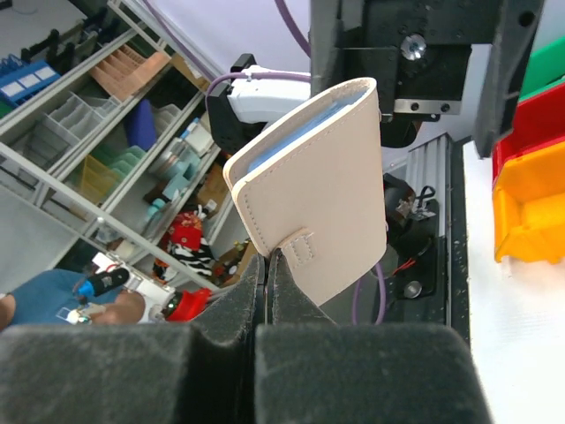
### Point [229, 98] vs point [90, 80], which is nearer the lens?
point [229, 98]

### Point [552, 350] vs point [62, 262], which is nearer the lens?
point [552, 350]

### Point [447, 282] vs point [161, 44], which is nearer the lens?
point [447, 282]

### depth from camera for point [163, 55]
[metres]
2.38 m

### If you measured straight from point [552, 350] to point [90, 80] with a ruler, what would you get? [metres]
2.63 m

